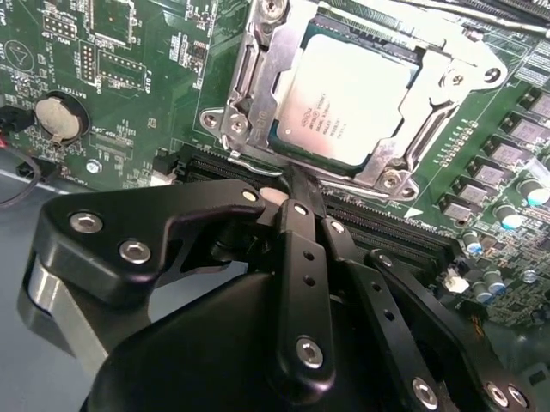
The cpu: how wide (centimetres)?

4.4cm

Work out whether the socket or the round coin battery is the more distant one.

The round coin battery

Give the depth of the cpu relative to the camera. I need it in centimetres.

12.8cm

